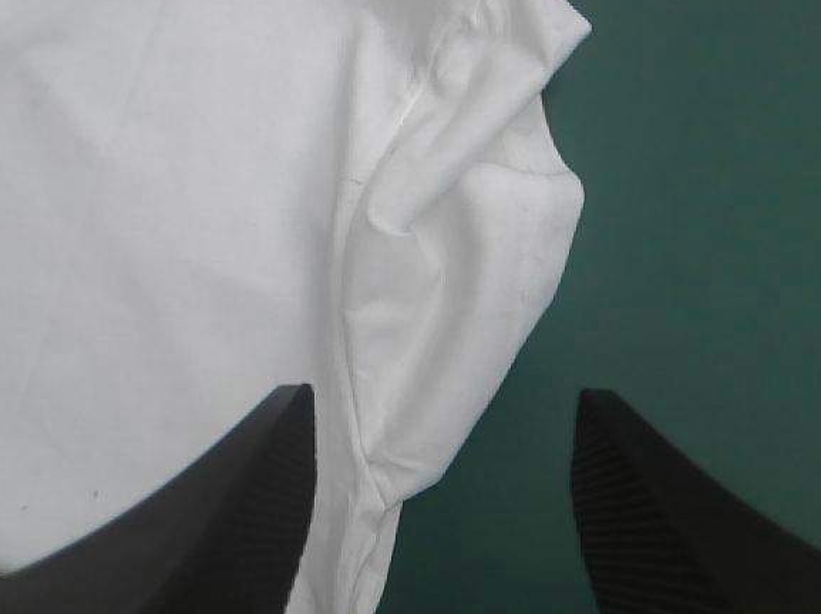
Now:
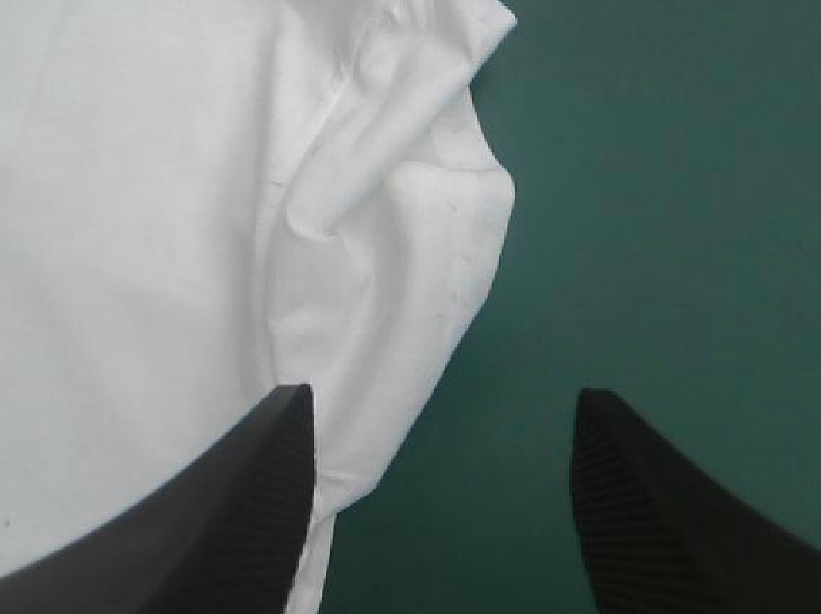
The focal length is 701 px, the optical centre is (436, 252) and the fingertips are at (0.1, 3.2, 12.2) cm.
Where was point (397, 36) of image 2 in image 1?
[474, 42]
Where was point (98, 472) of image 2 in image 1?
[180, 451]
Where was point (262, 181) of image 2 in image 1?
[342, 178]
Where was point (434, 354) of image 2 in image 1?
[501, 351]
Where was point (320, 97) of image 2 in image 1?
[398, 99]
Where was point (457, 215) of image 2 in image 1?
[527, 216]
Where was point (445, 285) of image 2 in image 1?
[514, 284]
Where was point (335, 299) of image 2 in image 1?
[407, 293]
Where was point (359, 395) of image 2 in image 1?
[429, 387]
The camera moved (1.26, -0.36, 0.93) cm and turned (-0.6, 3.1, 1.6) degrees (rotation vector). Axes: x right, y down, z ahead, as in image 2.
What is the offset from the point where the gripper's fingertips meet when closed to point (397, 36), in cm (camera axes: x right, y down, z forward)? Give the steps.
Match in image 1: (474, 42)
Lens distortion: small
With the camera's turn undone = (474, 42) rotated by (0.6, -3.1, -1.6) degrees = (430, 34)
Parallax in x = 430 − 397 = 33 px
Pixels from centre = 430 − 436 = -6 px
Depth = (focal length × move right − pixels from centre × move ahead) / parallax = (701 × 1.26 − (-6) × 0.93) / 33 = (883.26 − (-5.58)) / 33 = 888.84 / 33 = 26.9 cm
Right of the camera = (x − centre x) × depth / focal length = (397 − 436) × 26.9 / 701 = -1.5 cm
Down from the camera = (y − centre y) × depth / focal length = (36 − 252) × 26.9 / 701 = -8.3 cm
Offset = (right, down, depth) − fingertips = (-1.5, -8.3, 26.9) − (0.1, 3.2, 12.2) = (-1.6, -11.5, 14.7) cm
Between the fingers? no
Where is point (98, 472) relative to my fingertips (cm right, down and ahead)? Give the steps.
Match in image 1: (180, 451)
Lens distortion: small
With the camera's turn undone = (180, 451) rotated by (0.6, -3.1, -1.6) degrees = (143, 455)
Parallax in x = 143 − 98 = 45 px
Pixels from centre = 143 − 436 = -293 px
Depth = (focal length × move right − pixels from centre × move ahead) / parallax = (701 × 1.26 − (-293) × 0.93) / 45 = (883.26 − (-272.49)) / 45 = 1155.75 / 45 = 25.7 cm
Right of the camera ≈ -12.3 cm
Down from the camera ≈ 8.0 cm
Offset = (right, down, depth) − fingertips = (-12.3, 8.0, 25.7) − (0.1, 3.2, 12.2) = (-12.4, 4.8, 13.5) cm
Between the fingers? no
